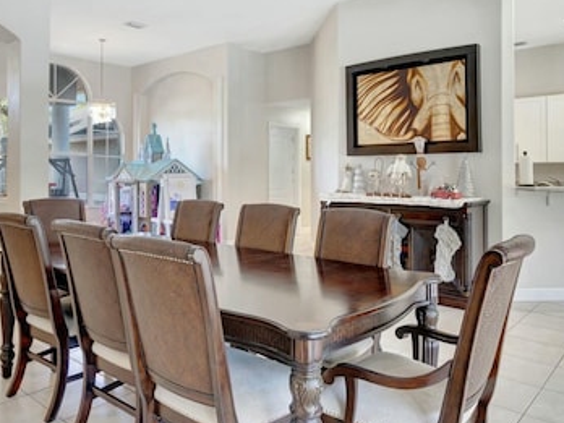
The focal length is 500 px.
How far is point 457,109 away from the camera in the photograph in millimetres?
4440

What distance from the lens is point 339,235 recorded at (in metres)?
2.69

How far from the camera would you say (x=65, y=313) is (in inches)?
96.4

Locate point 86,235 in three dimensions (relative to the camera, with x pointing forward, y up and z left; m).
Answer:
(1.82, -0.09, 0.73)

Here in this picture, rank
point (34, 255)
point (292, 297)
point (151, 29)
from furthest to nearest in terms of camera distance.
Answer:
1. point (151, 29)
2. point (34, 255)
3. point (292, 297)

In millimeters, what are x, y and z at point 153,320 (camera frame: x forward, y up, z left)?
(1593, -340, 414)

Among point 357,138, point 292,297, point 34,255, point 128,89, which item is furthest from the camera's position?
point 128,89

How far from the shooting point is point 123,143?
27.0 feet

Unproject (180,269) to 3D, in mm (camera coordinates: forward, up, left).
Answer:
(1431, -164, 294)

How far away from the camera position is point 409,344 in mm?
3591

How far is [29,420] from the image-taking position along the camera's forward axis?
7.73 ft

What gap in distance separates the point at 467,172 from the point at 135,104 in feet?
18.8

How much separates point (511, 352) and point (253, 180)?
454 cm

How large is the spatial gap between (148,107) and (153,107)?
11cm

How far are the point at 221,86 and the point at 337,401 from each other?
5.78m

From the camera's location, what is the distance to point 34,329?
8.19ft

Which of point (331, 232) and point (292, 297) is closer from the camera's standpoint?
point (292, 297)

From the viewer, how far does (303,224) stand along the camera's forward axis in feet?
30.3

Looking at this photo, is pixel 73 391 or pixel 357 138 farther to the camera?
pixel 357 138

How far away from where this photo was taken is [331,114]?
555cm

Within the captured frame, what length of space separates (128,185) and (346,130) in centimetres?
350

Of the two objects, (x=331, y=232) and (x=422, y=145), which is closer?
(x=331, y=232)

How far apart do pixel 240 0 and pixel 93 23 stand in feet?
6.39
